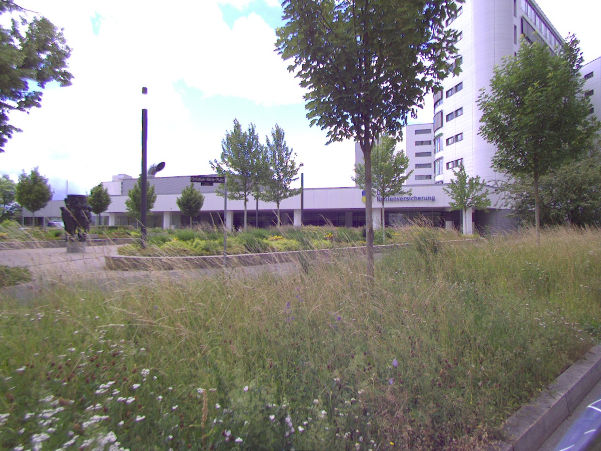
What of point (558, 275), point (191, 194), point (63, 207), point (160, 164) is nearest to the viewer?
point (558, 275)

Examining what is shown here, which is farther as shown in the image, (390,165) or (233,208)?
(233,208)

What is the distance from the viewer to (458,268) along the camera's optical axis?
7.27m

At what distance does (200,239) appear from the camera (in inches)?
577

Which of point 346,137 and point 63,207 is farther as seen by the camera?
point 63,207

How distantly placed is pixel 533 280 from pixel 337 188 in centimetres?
3799

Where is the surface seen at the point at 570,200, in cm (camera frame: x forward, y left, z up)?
(1755, -1272, 114)

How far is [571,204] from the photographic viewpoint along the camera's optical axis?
1752 centimetres

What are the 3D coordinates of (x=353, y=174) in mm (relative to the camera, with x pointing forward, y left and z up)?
(21697, -3066, 2837)

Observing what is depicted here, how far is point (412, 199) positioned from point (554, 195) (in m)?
23.7

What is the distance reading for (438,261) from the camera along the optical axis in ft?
25.0

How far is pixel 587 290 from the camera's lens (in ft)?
19.0

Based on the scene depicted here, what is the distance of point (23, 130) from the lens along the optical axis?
39.1 ft

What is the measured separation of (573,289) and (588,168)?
15.5 meters

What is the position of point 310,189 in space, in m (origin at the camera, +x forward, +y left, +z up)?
(45.32, -1.16, 4.22)

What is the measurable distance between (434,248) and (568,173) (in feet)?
44.3

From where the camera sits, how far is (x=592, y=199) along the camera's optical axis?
16.5 meters

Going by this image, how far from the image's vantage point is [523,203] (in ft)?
63.0

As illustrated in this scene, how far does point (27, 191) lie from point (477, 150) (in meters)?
47.4

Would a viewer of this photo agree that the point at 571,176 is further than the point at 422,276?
Yes

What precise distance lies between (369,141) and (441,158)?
5243cm

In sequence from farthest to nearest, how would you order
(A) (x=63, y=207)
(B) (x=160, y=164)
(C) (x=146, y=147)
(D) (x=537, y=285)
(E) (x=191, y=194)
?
1. (B) (x=160, y=164)
2. (E) (x=191, y=194)
3. (A) (x=63, y=207)
4. (C) (x=146, y=147)
5. (D) (x=537, y=285)

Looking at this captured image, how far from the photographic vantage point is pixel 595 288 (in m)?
6.26
